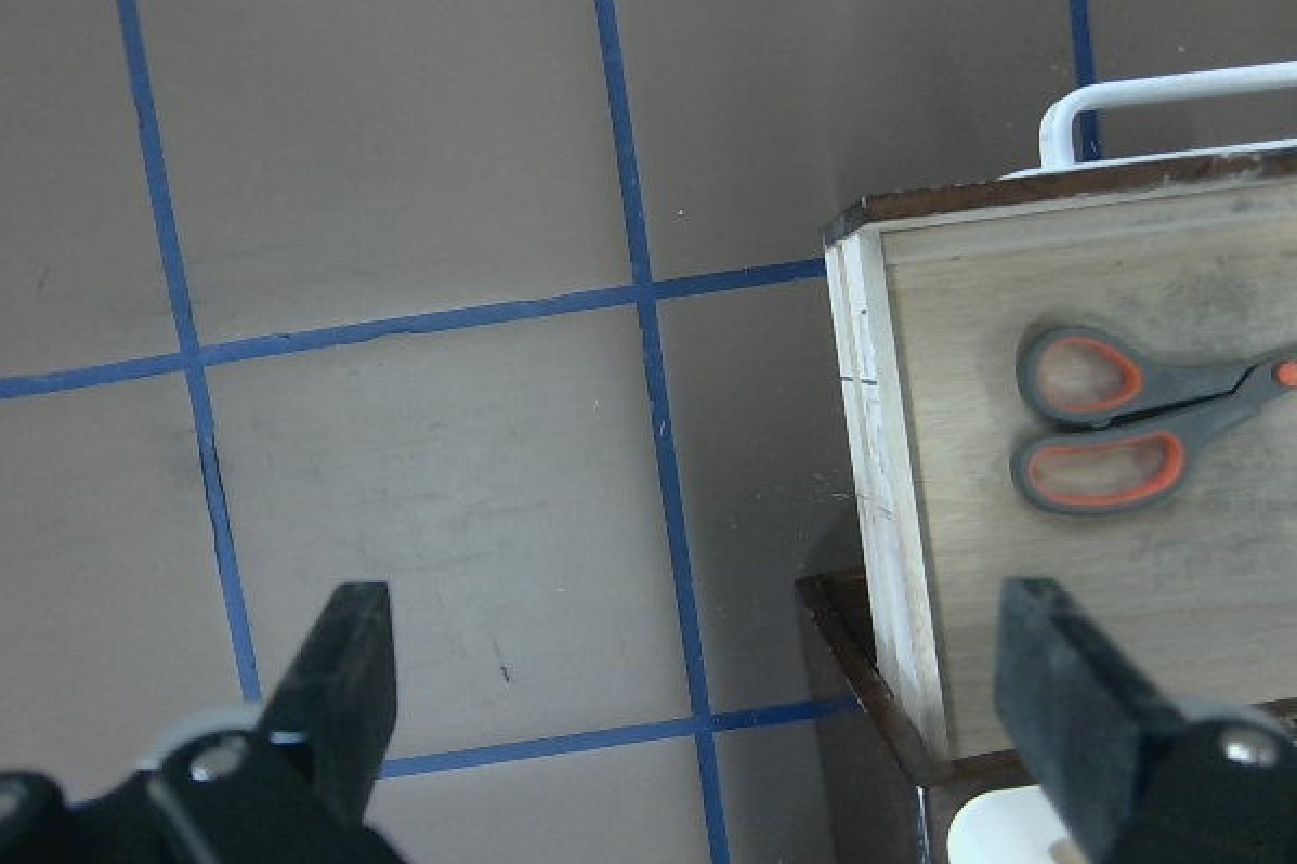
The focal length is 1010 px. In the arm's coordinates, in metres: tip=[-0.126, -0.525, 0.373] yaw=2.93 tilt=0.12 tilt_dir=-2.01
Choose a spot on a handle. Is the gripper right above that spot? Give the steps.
Handle: pixel (1265, 76)
Where the gripper would land: (640, 360)
Gap right in the image: about 0.235 m
Gap up in the image: about 0.117 m
Image right, in the arm's axes = (cos(yaw), sin(yaw)) = (cos(2.93), sin(2.93)) = (-0.978, 0.210)
Image up, in the arm's axes = (-sin(yaw), cos(yaw)) = (-0.210, -0.978)
Move = gap right * image right + gap up * image up = 0.235 * (-0.978, 0.210) + 0.117 * (-0.210, -0.978) = (-0.254, -0.065) m
Goal = tip + move = (-0.126, -0.525) + (-0.254, -0.065) = (-0.380, -0.590) m
Length of the move = sqrt((-0.254)^2 + (-0.065)^2) = 0.262 m
Lined up (within 0.02 m)? 0.262 >= 0.02, so no
